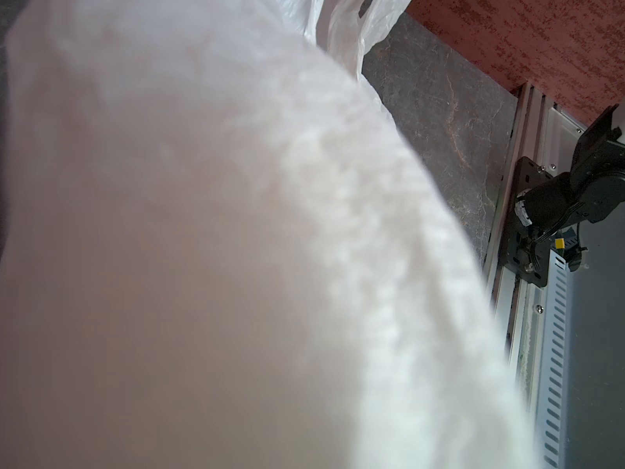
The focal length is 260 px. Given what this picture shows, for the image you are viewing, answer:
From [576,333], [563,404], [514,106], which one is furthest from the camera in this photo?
[514,106]

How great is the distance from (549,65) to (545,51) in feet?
0.091

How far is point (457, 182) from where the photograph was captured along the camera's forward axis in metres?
0.366

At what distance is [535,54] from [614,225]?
32.4 centimetres

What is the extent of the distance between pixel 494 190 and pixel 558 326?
19.0 centimetres

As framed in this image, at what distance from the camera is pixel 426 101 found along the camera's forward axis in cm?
40.7

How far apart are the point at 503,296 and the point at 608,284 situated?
215 millimetres

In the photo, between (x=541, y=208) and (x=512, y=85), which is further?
(x=512, y=85)

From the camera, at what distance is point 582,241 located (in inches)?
15.35

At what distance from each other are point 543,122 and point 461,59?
19.3 centimetres

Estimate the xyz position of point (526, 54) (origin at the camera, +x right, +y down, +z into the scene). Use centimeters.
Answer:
(41.0, -32.3, 47.2)

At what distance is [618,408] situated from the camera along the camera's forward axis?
30.5cm

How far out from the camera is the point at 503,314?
31.0 centimetres

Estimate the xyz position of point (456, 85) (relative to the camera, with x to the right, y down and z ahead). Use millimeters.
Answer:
(252, -243, 440)

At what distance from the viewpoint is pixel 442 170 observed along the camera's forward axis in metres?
0.366

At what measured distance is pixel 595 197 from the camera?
10.36 inches

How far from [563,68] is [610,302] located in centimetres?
40.0

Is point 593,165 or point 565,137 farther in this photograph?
point 565,137

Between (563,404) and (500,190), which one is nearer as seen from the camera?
(563,404)

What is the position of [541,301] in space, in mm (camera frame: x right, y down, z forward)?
(305, 83, 330)

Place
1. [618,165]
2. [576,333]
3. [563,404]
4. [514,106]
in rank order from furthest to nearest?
[514,106]
[576,333]
[563,404]
[618,165]

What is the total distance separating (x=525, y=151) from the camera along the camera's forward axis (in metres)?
0.426

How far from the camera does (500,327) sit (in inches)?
11.92
